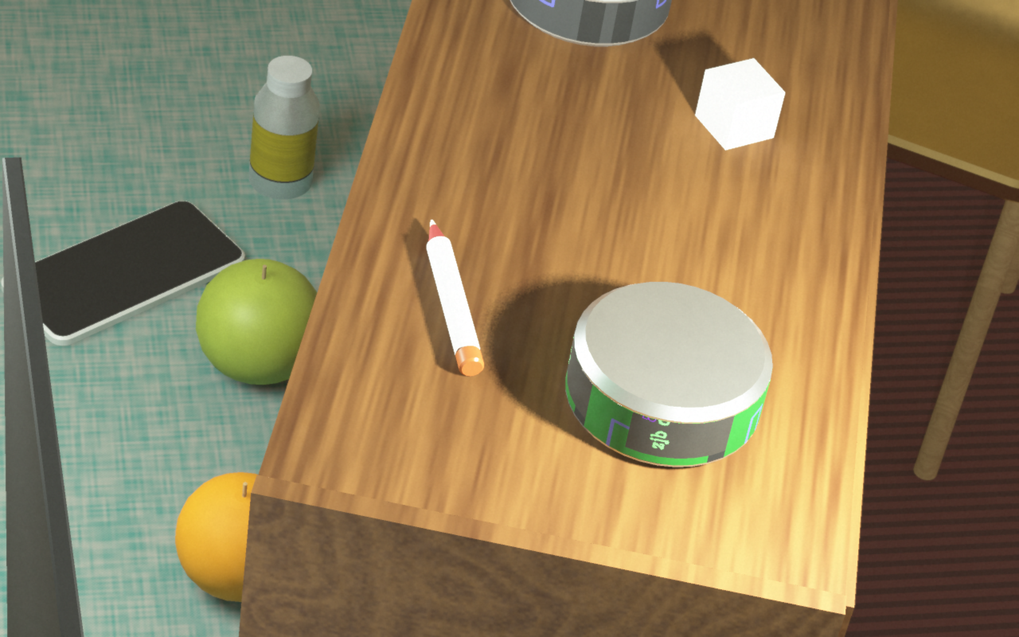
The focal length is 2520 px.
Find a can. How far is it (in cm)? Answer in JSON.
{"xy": [668, 373], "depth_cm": 104.9}
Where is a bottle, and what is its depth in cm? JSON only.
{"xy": [284, 130], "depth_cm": 171.6}
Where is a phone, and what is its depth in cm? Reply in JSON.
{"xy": [130, 271], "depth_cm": 167.2}
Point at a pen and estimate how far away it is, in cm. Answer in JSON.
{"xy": [454, 303], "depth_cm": 110.0}
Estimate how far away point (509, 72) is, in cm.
124.4
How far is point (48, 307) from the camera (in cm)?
163.7
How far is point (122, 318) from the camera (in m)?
1.645
